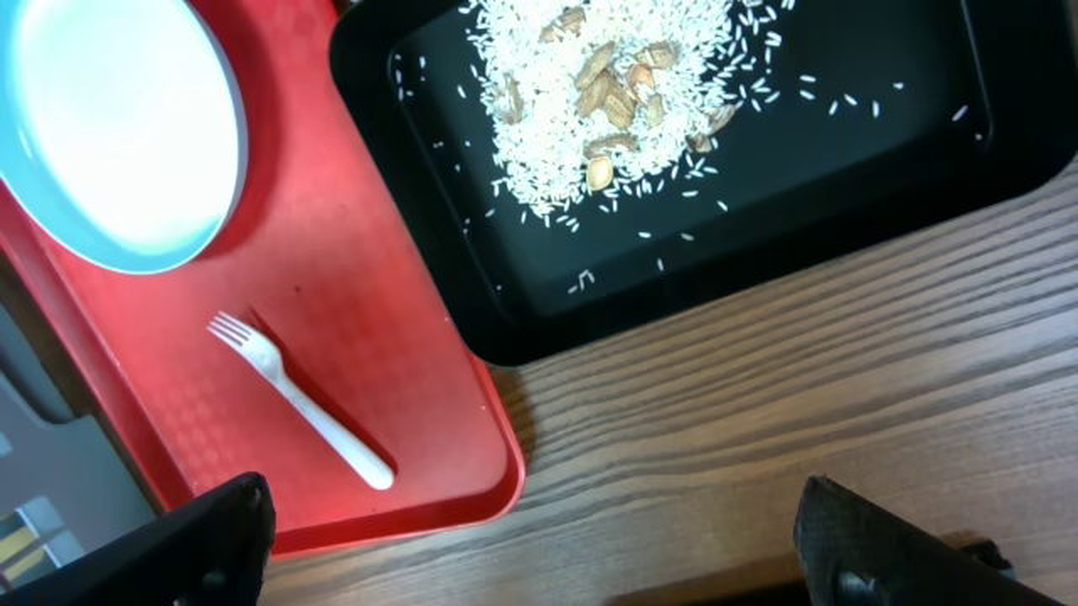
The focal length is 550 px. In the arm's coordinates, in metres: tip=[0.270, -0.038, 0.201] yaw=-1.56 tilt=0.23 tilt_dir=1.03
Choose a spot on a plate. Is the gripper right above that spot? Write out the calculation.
Plate: at (122, 106)
Going straight down, the gripper lands at: (612, 250)
Gap right in the image: about -0.294 m
Gap up in the image: about 0.074 m
Image right, in the arm's axes = (cos(yaw), sin(yaw)) = (cos(-1.56), sin(-1.56)) = (0.011, -1.000)
Image up, in the arm's axes = (-sin(yaw), cos(yaw)) = (1.000, 0.011)
Move = gap right * image right + gap up * image up = -0.294 * (0.011, -1.000) + 0.074 * (1.000, 0.011) = (0.071, 0.295) m
Goal = tip + move = (0.270, -0.038) + (0.071, 0.295) = (0.341, 0.257) m
Distance to move = sqrt(0.071^2 + 0.295^2) = 0.303 m
Lined up (within 0.02 m)? 0.303 >= 0.02, so no
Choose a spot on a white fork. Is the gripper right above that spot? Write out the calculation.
White fork: at (241, 337)
Going straight down, the gripper lands at: (612, 250)
Gap right in the image: about -0.239 m
Gap up in the image: about -0.069 m
Image right, in the arm's axes = (cos(yaw), sin(yaw)) = (cos(-1.56), sin(-1.56)) = (0.011, -1.000)
Image up, in the arm's axes = (-sin(yaw), cos(yaw)) = (1.000, 0.011)
Move = gap right * image right + gap up * image up = -0.239 * (0.011, -1.000) + (-0.069) * (1.000, 0.011) = (-0.072, 0.238) m
Goal = tip + move = (0.270, -0.038) + (-0.072, 0.238) = (0.198, 0.200) m
Distance to move = sqrt((-0.072)^2 + 0.238^2) = 0.249 m
Lined up (within 0.02 m)? 0.249 >= 0.02, so no
